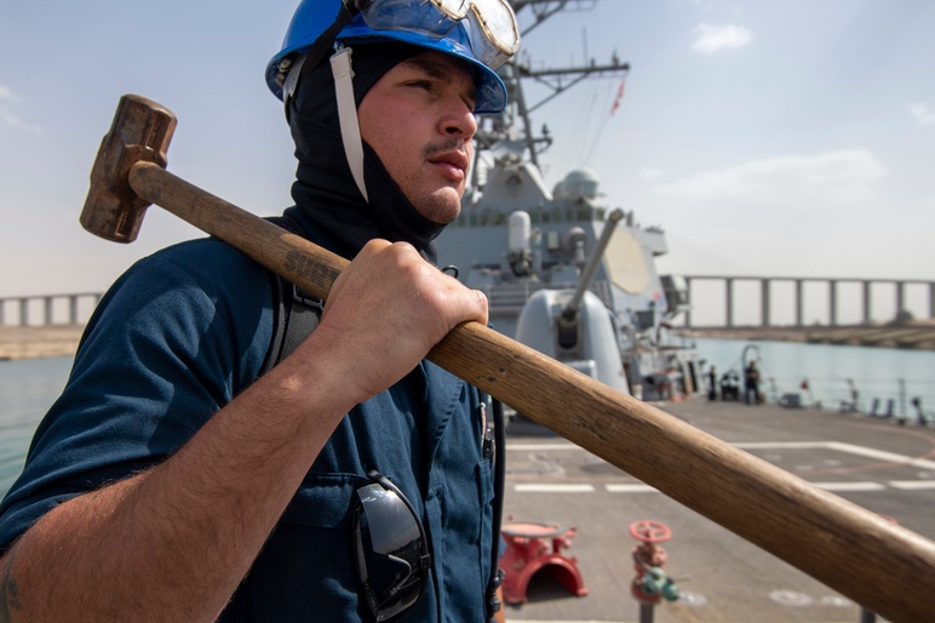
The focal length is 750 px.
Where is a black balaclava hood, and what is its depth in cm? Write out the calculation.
Pixel: (331, 165)
Edge pixels: (326, 61), (360, 250)
Span in the image = √((360 - 326)² + (250 - 61)²) = 192 px
Actual span ≈ 21.0 cm
Depth = focal length · actual span / span in the image = 750 · 21.0 / 192 = 82.0 cm
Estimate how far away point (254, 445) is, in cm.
52.7
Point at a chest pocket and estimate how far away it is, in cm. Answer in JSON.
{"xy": [308, 586], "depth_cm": 65.5}
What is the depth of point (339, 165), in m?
0.820
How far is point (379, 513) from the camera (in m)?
0.679
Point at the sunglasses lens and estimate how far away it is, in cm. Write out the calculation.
Pixel: (389, 552)
Edge pixels: (379, 483), (396, 616)
Span in the image = √((396 - 379)² + (616 - 483)²) = 134 px
Actual span ≈ 12.2 cm
Depth = focal length · actual span / span in the image = 750 · 12.2 / 134 = 68.3 cm
